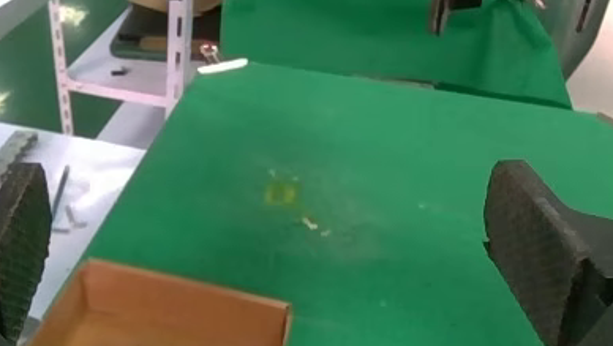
Operator: Looking at this photo, is the spot at 130,87 farther from the camera than the spot at 226,116?
Robot: yes
Operator: Are the camera and the spot at 201,233 separated by more than 100 cm?
Robot: no
Operator: How much distance separates the camera from the spot at 391,256, in cm?
Robot: approximately 69.8 cm
